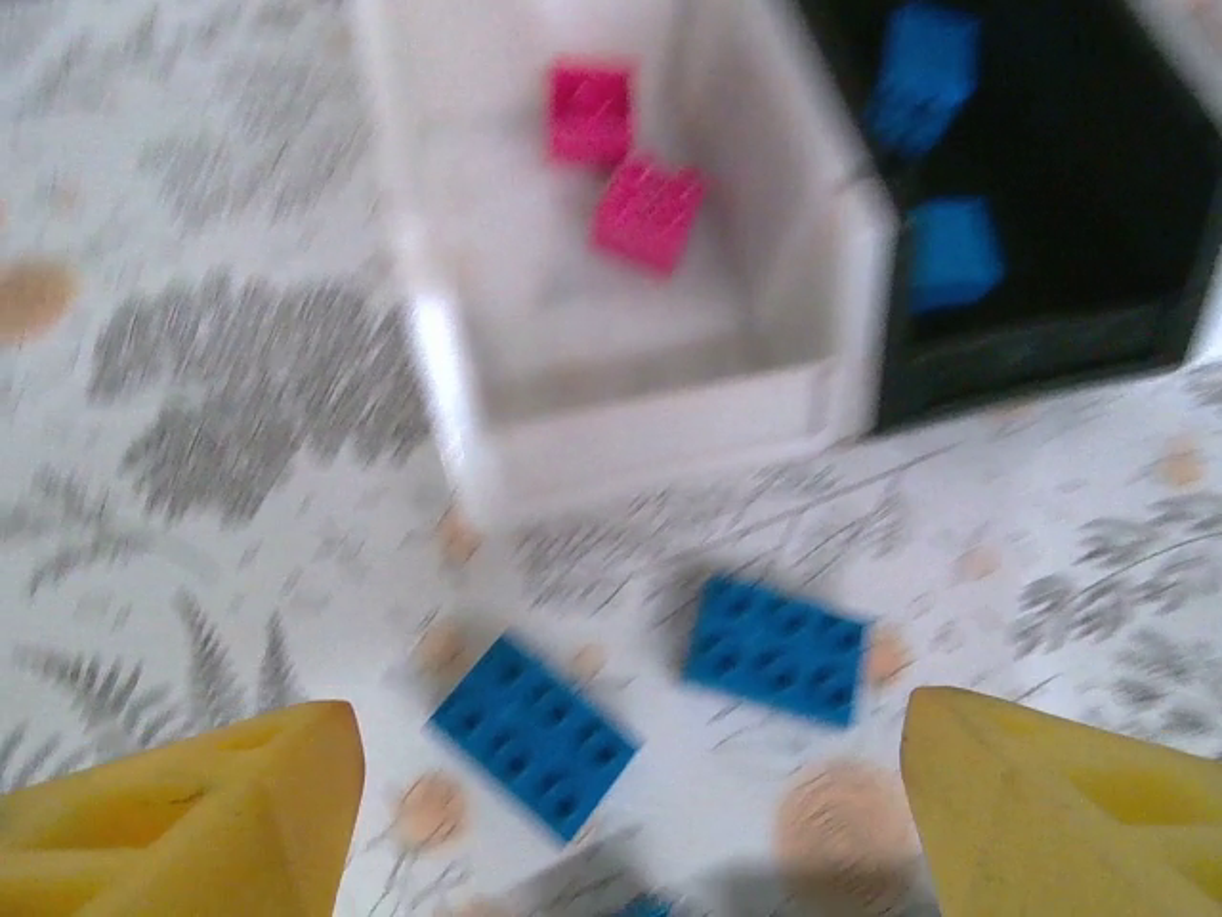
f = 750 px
**Question:** From which side should air be blown at the blue brick at (957, 272) to move it toward the photo's middle, left or right?
**Answer:** right

**Question:** Which side of the image centre is crowded by the blue brick at (957, 272), right or left?
**Answer:** right

**Question:** Taking image rows numbered from the bottom, is the row of the blue lego at (516, 717) minus the row of the blue brick at (957, 272) negative or positive?
**Answer:** negative

